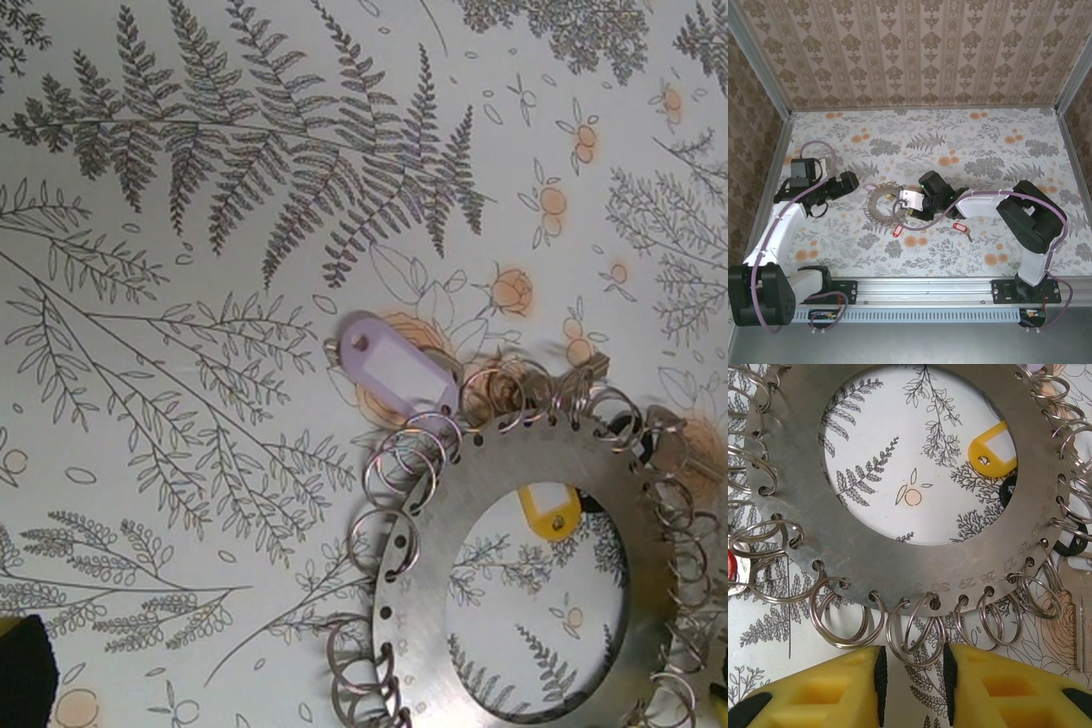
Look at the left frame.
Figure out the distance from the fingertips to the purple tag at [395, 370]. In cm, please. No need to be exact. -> 14 cm
